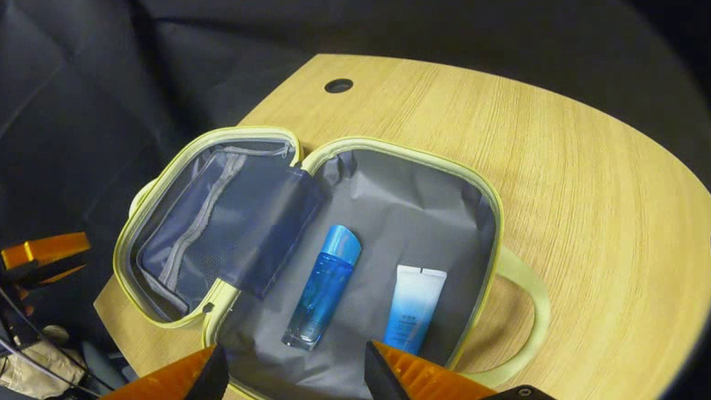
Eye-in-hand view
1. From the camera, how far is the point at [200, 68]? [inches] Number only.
24.6
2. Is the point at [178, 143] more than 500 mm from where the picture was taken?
Yes.
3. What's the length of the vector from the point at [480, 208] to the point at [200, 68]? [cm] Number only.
74.5
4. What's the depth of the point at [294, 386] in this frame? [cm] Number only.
21.2
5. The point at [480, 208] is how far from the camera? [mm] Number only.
262
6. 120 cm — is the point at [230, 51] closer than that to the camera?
Yes.
